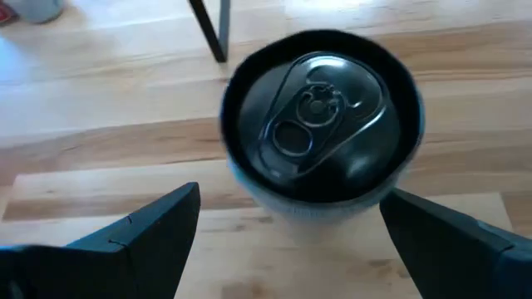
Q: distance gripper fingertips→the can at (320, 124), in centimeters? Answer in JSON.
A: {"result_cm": 3.1}
